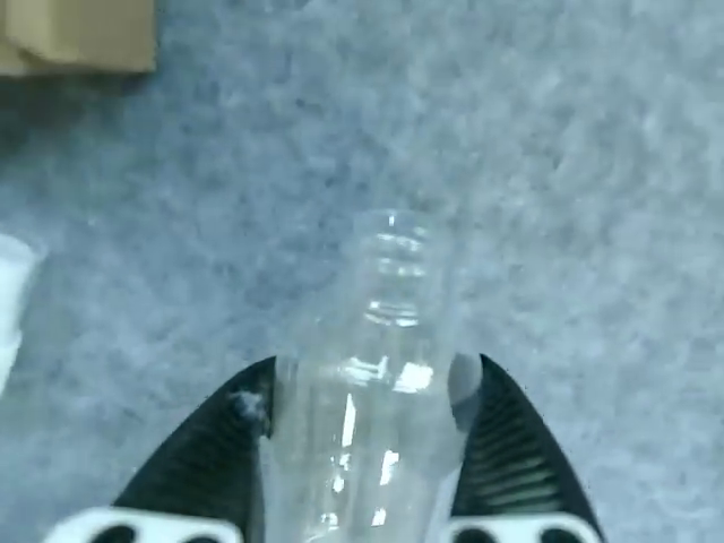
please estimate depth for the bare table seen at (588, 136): Roughly 11.3cm
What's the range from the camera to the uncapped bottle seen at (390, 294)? Roughly 11.9cm
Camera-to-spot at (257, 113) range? Roughly 11.2cm
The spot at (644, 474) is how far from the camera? Roughly 14.5cm
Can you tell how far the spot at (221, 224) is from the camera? Roughly 12.0cm
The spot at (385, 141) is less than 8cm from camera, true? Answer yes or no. No
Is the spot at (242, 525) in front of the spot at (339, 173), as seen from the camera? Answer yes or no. Yes
